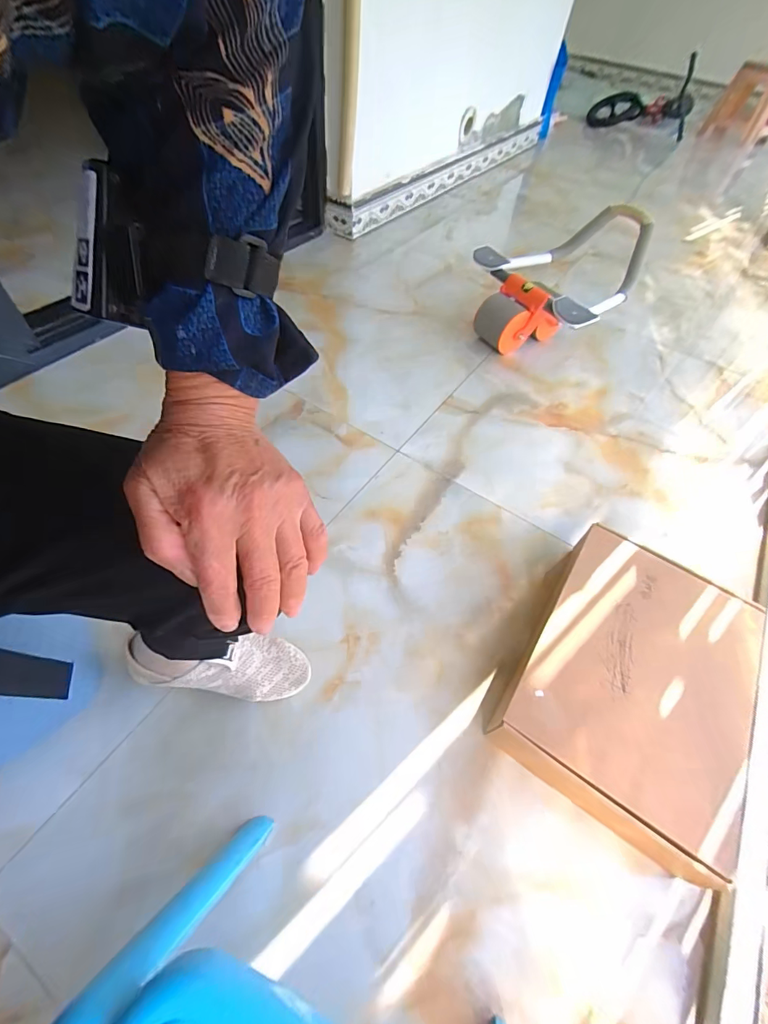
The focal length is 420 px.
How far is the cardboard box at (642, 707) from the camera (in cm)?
57.4
